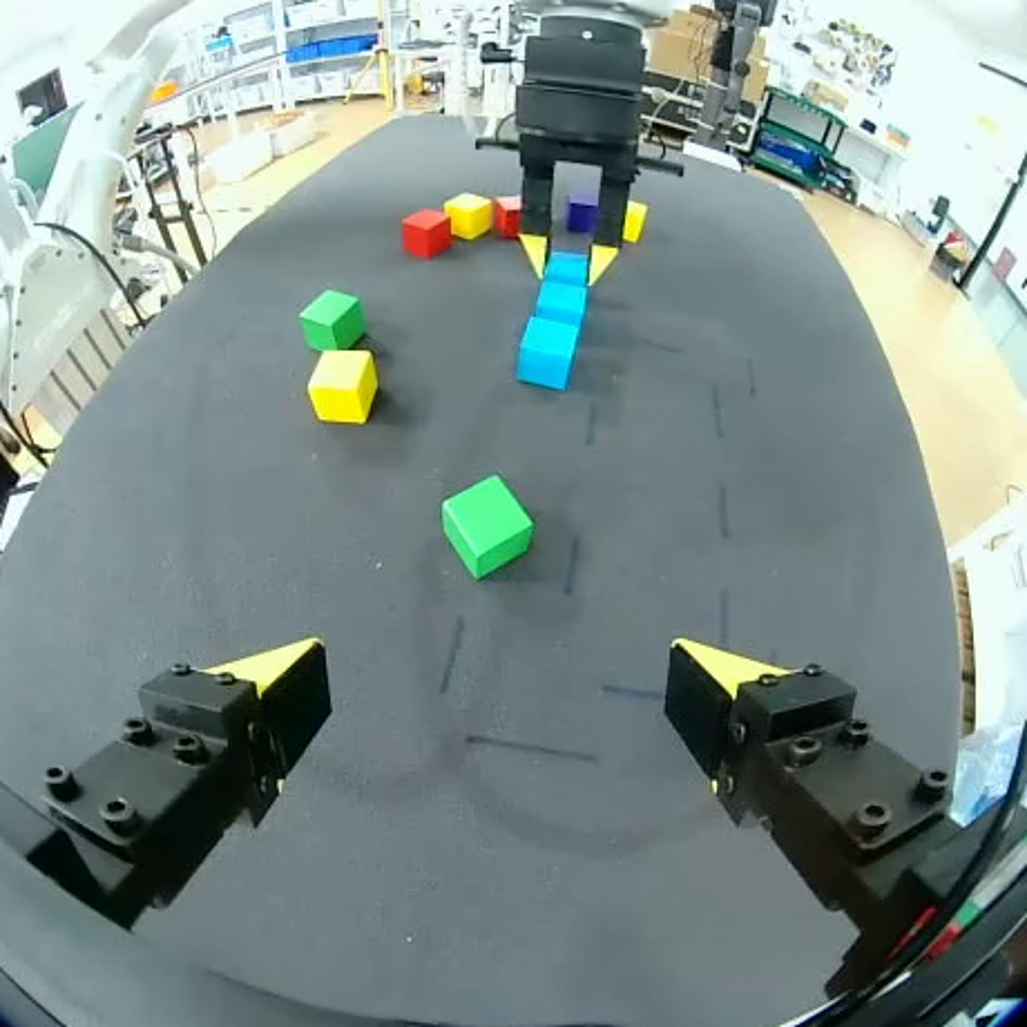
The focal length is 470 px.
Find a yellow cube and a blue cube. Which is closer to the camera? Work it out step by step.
Yellow cube: at (344, 380), depth ≈ 24.1 cm
Blue cube: at (548, 347), depth ≈ 26.6 cm
Depths: 24.1 < 26.6
Closer to the camera: yellow cube
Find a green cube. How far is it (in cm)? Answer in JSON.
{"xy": [333, 324], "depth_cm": 26.8}
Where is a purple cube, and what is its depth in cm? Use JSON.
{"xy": [581, 206], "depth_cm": 37.5}
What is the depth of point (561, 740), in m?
0.184
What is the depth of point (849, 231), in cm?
237.3
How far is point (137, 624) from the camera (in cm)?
18.7
